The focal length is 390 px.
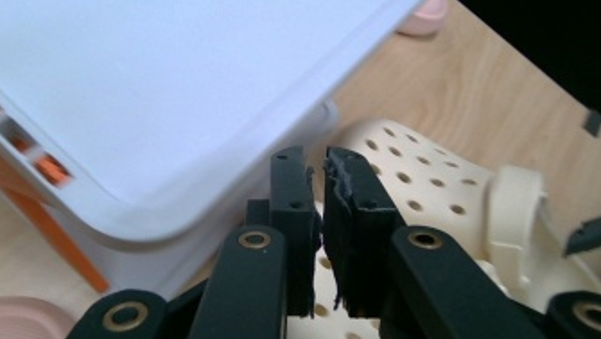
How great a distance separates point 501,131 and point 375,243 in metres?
0.420

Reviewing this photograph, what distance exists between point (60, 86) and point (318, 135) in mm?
243

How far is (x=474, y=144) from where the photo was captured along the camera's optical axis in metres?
0.416

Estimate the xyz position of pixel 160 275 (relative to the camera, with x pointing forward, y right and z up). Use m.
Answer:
(0.242, -0.089, -0.068)

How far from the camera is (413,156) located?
28.9 centimetres

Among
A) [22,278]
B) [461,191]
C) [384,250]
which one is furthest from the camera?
[461,191]

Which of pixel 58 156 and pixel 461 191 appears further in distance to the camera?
pixel 461 191

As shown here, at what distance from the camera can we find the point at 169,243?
10.1cm

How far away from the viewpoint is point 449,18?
0.507 m

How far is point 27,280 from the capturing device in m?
0.224

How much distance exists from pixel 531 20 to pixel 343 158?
633 millimetres

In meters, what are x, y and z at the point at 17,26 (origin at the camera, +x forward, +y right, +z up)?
(0.111, -0.084, 0.043)

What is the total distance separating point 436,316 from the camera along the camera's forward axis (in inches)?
2.23

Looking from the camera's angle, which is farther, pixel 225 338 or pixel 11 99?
pixel 11 99

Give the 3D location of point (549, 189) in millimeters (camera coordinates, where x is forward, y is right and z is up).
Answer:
(425, 262, -21)

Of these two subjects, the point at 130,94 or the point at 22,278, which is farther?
the point at 22,278

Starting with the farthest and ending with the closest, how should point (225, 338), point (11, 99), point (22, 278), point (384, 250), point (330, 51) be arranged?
point (22, 278) > point (330, 51) > point (11, 99) > point (384, 250) > point (225, 338)

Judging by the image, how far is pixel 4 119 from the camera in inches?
3.79

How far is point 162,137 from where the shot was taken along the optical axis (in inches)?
4.43

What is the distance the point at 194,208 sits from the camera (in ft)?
0.343

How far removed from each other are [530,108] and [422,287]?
49.7 centimetres

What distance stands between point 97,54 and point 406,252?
4.18 inches

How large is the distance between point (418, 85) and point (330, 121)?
138 mm
